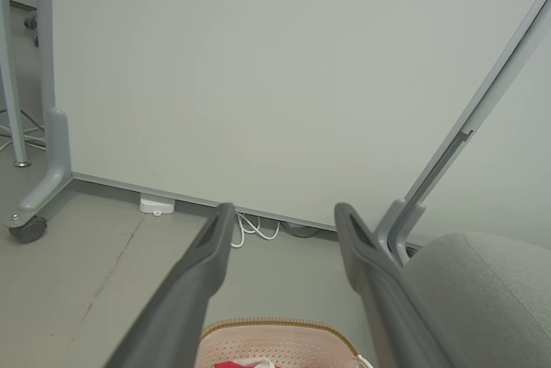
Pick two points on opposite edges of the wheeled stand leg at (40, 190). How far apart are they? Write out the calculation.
Actual size ≈ 27.9 cm
Opposite edges: (20, 242), (67, 125)
Size in pixels = √((67 - 20)² + (242 - 125)²) = 126 px
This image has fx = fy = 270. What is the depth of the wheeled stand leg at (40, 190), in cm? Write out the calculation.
Distance from the camera = focal length · actual size / size in pixels = 270 · 27.9 / 126 = 59.8 cm
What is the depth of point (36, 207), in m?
0.570
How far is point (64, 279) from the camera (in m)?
0.535
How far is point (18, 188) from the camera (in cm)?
67.4
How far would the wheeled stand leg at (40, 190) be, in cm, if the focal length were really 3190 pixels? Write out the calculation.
Distance from the camera = focal length · actual size / size in pixels = 3190 · 27.9 / 126 = 706.4 cm
